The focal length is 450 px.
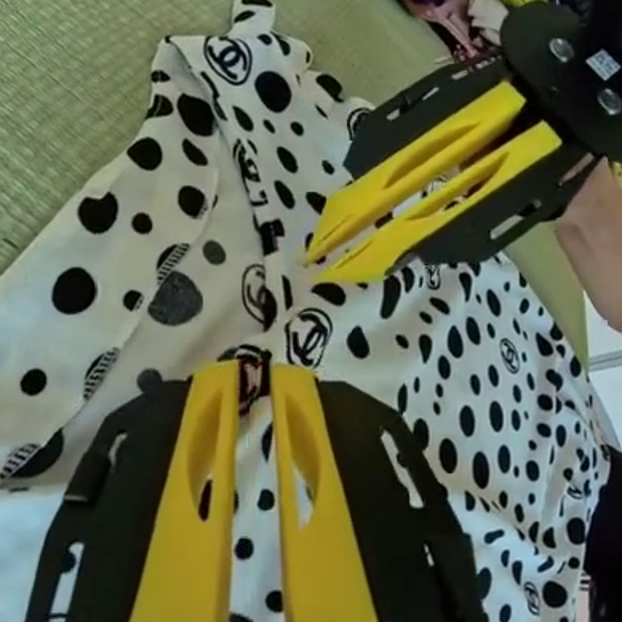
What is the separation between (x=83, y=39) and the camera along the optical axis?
0.717 feet

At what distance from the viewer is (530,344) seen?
487 mm

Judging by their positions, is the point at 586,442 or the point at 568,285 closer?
the point at 586,442

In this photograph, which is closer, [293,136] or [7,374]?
[7,374]

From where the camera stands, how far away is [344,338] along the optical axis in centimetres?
27.8

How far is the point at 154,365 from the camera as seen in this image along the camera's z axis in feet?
0.618

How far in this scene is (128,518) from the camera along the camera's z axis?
0.231 ft

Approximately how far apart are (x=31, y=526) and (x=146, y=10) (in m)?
0.312

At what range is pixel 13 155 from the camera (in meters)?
0.174

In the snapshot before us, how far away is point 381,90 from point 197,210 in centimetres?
30.4

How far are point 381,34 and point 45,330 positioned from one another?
0.524 m

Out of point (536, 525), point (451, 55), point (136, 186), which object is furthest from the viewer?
point (451, 55)

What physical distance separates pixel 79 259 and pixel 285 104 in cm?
19.1

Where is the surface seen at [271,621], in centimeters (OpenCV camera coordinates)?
(-1.6, 14.9, 18.4)

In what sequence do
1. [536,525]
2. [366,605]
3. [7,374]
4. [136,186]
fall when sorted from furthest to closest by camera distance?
1. [536,525]
2. [136,186]
3. [7,374]
4. [366,605]

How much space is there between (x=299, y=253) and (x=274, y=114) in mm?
101

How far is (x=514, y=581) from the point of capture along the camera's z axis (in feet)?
1.125

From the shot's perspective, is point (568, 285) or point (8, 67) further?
point (568, 285)

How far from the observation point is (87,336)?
0.566 ft

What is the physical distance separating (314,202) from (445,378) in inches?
6.74

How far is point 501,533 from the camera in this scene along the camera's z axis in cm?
33.3

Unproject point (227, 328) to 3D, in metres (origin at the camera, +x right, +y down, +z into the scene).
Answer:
(-0.041, 0.008, 0.222)

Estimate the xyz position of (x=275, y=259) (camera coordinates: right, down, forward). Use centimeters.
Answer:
(-1.9, -2.9, 25.5)
